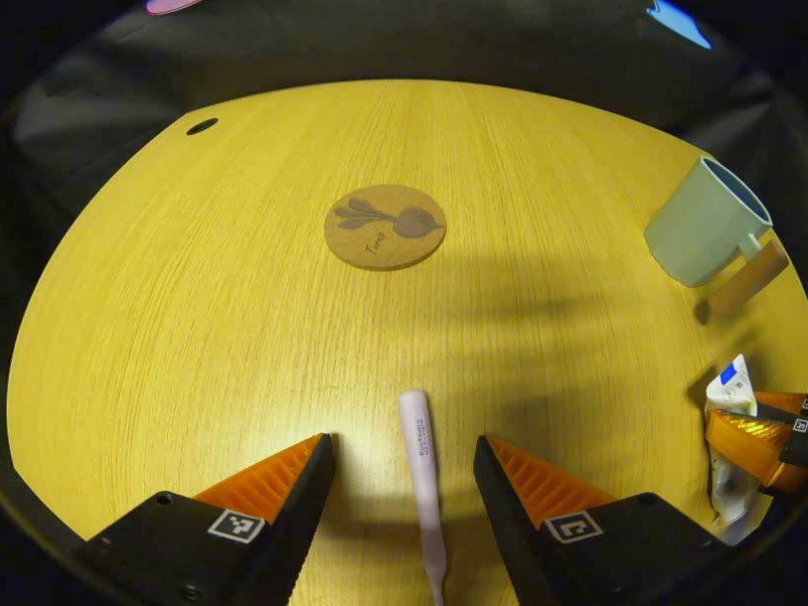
<question>Which object, the pale pink toothbrush or the round cork coaster, has more distance to the camera?</question>
<answer>the round cork coaster</answer>
<question>Tell me how wide the round cork coaster is. Measure in centimetres. Round it.</question>
<answer>9 cm</answer>
<question>What distance separates the wooden desktop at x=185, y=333 from the camera, in centimetres? Round it.</question>
<answer>18 cm</answer>
